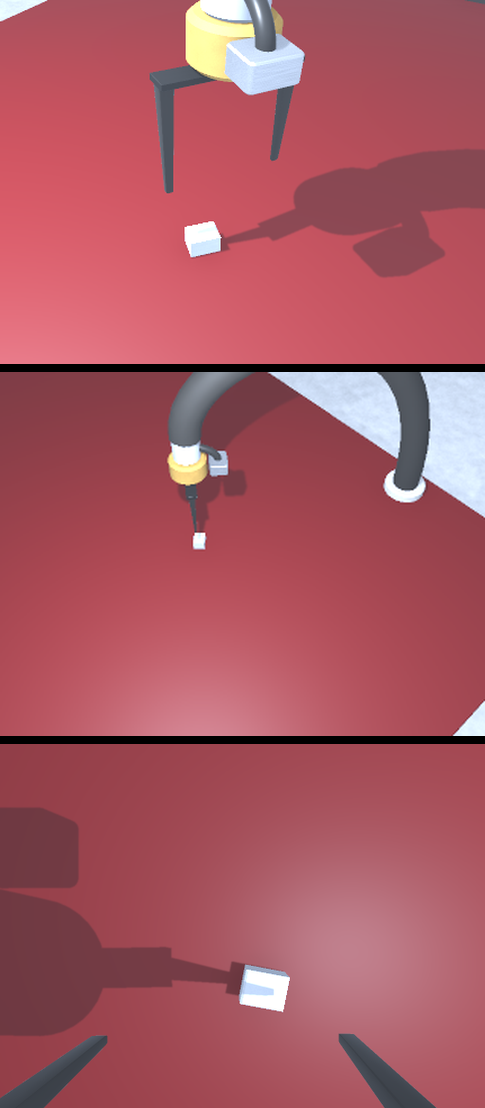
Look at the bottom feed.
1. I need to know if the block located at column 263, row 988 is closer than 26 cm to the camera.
Yes
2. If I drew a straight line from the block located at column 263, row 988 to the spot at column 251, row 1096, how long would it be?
8.8 cm
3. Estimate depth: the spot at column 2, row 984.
19.5 cm
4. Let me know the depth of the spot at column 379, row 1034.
20.3 cm
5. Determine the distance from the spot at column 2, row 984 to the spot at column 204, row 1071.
15.4 cm
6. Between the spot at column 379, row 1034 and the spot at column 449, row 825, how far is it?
15.8 cm
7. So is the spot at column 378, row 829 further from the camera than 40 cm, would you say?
No
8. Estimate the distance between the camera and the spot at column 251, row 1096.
20.2 cm
